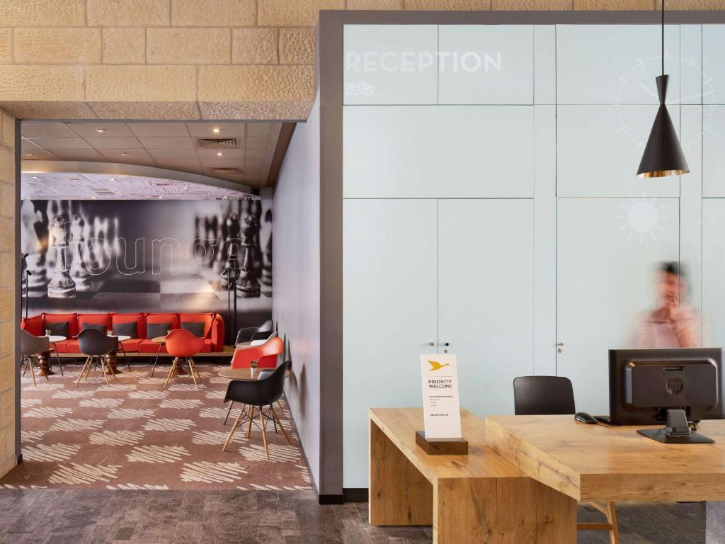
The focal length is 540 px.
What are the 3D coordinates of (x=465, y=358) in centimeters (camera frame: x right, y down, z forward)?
(81, 68, 423)

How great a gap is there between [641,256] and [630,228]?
0.78 feet

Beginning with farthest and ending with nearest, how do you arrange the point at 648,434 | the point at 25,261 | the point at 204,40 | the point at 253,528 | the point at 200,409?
the point at 25,261
the point at 200,409
the point at 204,40
the point at 253,528
the point at 648,434

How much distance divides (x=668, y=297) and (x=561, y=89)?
6.04 ft

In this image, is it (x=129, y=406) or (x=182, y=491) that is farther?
(x=129, y=406)

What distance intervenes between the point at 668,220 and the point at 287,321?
16.5 feet

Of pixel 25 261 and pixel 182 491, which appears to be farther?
pixel 25 261

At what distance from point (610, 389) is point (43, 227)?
39.8 ft

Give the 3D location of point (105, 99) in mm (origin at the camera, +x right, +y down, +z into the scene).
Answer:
(-2136, -1431, 4480)

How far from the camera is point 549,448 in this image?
7.80 ft

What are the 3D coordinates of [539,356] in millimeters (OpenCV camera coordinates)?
(1395, 665, 4246)

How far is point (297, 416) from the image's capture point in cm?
608

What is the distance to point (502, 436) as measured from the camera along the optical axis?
274 centimetres

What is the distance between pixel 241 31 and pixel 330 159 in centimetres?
144

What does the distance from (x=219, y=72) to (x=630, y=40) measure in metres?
3.32

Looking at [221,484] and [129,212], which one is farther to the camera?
[129,212]

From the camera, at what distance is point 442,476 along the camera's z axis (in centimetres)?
243

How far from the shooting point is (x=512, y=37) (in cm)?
418

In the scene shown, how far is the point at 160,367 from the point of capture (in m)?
10.9

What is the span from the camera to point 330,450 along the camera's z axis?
13.6ft

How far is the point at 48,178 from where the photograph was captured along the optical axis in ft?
30.9

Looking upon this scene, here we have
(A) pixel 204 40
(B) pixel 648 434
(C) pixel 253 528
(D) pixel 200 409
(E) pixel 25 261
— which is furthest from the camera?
(E) pixel 25 261

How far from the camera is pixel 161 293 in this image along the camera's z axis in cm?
1168
